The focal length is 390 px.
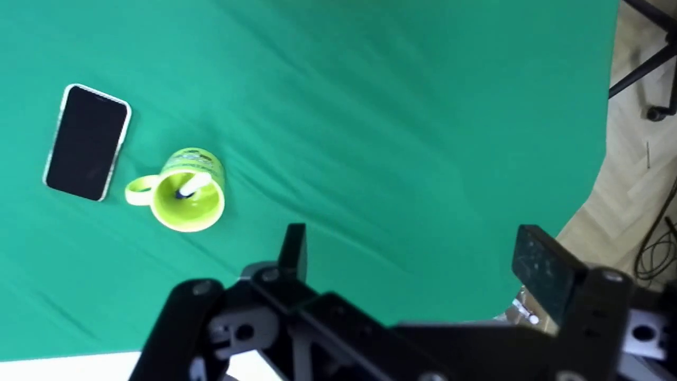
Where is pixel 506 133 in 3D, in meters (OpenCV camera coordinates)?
(0.287, -0.103, 0.670)

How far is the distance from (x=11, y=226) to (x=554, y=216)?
91.5cm

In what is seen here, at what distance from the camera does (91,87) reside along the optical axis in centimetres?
49.6

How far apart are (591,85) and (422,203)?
1.159 ft

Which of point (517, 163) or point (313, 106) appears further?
point (517, 163)

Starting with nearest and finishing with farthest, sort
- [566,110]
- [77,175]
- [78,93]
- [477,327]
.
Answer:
[477,327], [78,93], [77,175], [566,110]

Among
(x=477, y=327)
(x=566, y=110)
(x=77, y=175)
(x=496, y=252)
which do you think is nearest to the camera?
(x=477, y=327)

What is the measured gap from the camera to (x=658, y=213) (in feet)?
6.861

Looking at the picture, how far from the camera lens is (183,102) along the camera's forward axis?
1.734 ft

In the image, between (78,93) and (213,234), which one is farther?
(213,234)

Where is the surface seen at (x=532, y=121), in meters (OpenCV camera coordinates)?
(0.332, -0.123, 0.673)

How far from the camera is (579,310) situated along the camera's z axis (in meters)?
0.092

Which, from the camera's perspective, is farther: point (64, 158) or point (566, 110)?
point (566, 110)

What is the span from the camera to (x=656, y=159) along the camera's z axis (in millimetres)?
1928

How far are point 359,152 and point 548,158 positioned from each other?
1.195 feet

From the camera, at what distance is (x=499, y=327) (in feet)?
0.317

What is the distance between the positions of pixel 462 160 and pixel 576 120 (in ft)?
0.732

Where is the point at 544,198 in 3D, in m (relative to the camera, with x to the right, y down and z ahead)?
(0.394, 0.012, 0.751)

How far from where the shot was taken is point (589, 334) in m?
0.084

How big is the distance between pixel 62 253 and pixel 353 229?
447 mm

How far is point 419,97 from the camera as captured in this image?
1.989 feet

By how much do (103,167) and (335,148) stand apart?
1.079 ft

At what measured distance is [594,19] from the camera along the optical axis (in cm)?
62.4
